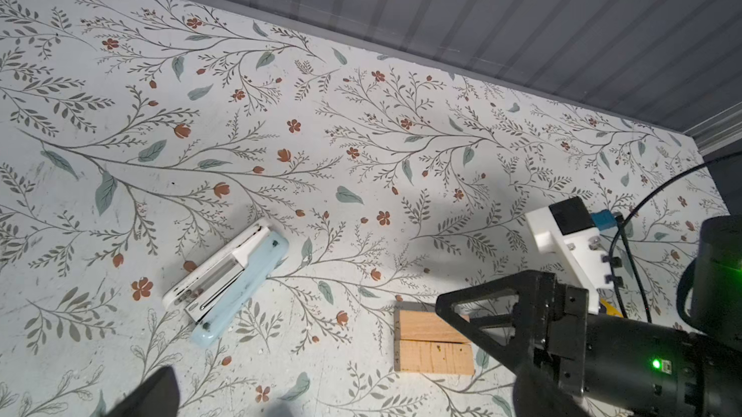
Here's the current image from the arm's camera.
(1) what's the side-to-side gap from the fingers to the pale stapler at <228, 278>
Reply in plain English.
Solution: It comes to 9.4 centimetres left.
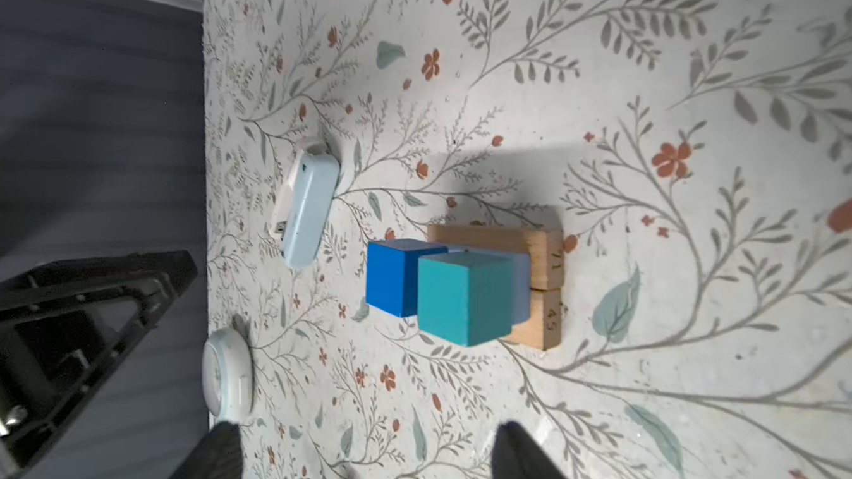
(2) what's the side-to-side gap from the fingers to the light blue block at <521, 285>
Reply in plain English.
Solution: It comes to 7.0 centimetres right.
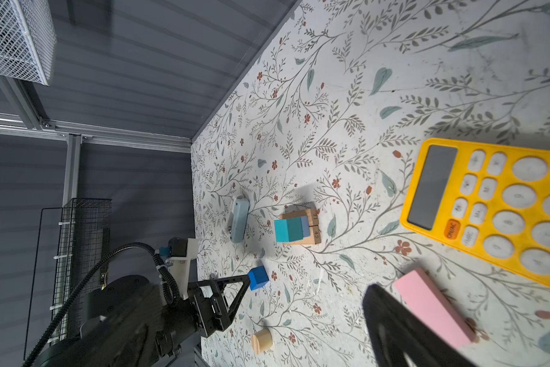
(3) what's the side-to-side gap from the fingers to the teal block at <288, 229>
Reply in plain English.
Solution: It comes to 3.8 centimetres right.
